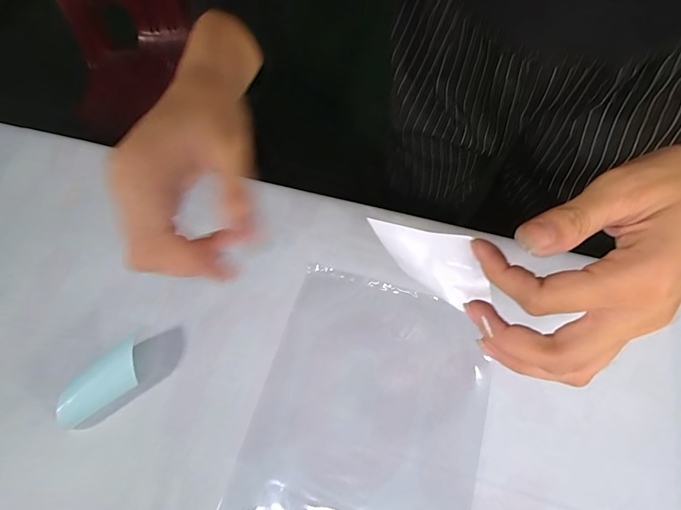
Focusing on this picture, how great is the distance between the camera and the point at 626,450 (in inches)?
12.24

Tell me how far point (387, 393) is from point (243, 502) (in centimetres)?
15.1

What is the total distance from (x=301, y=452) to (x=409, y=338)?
0.140 metres

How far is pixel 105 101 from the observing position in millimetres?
866

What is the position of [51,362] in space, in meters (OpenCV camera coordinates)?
(-0.286, 0.107, 0.392)

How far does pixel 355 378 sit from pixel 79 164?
0.419m

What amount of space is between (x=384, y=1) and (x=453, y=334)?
0.396 meters

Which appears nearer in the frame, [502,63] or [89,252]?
[502,63]

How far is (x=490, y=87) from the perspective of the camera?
1.297 ft

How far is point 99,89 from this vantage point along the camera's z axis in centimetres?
86.2

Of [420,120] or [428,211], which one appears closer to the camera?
[420,120]

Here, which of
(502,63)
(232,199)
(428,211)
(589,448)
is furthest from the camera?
(428,211)

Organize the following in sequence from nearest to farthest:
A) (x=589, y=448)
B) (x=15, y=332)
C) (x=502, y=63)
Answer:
(x=589, y=448), (x=502, y=63), (x=15, y=332)

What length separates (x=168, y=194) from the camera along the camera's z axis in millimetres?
188

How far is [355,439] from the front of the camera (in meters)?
0.333

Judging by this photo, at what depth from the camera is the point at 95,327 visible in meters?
0.401

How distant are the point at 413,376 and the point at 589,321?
21.1 centimetres

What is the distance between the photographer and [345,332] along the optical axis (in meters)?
0.375

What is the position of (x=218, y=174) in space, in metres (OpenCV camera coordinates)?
(-0.060, -0.040, 0.194)

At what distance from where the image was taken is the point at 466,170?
52.8 cm

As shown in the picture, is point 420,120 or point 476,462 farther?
point 420,120

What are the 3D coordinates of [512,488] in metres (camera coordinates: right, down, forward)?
(0.142, 0.192, 0.309)

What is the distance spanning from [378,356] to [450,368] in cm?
6.6
